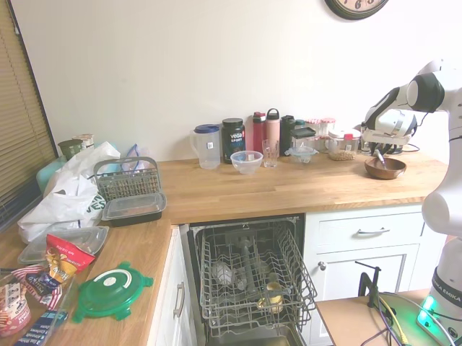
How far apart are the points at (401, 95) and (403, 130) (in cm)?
20.9
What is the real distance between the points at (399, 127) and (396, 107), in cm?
15.7
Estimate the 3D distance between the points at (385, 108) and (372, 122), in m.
0.109
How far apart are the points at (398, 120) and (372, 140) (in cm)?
21.9
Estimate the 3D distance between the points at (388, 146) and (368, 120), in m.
0.289
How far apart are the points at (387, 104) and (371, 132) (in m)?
0.294
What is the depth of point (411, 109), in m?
0.945
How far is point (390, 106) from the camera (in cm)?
99.6
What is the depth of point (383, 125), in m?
1.116
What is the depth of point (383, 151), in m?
1.362
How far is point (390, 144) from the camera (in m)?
1.319
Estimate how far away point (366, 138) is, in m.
1.309
